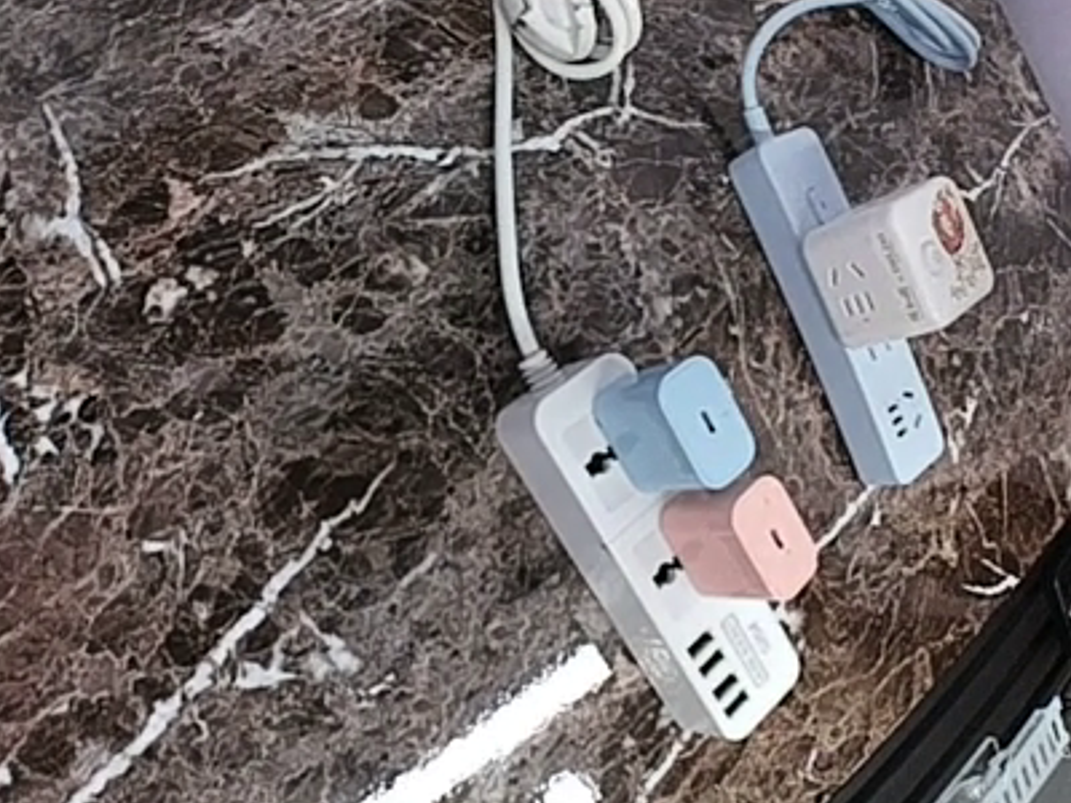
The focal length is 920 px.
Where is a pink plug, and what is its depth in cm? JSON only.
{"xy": [743, 539], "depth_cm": 30.1}
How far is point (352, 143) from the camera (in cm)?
32.8
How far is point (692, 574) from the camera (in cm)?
33.5
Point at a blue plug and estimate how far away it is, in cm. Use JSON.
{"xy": [676, 429], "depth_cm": 29.3}
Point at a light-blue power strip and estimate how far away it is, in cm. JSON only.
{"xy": [788, 188], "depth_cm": 39.6}
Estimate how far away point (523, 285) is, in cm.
35.6
